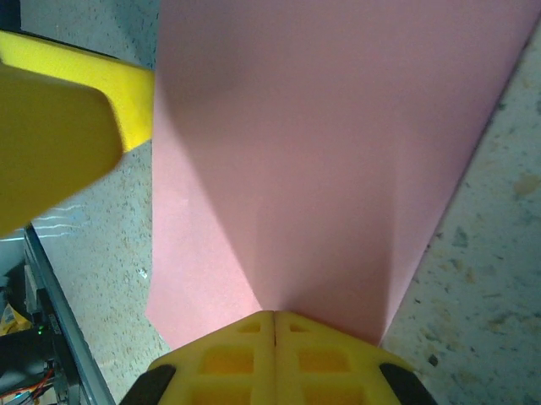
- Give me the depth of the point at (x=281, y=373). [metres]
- It's roughly 0.061 m from the lens.
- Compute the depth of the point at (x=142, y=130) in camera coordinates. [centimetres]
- It's roughly 12.5 cm from the lens.
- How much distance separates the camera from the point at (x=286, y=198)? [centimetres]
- The camera is 9.0 cm from the point at (x=286, y=198).
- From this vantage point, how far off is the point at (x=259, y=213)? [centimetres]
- Approximately 9.8 cm.
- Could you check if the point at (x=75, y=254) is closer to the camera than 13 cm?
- no
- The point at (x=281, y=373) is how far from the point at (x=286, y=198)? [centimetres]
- It comes to 4.4 cm.
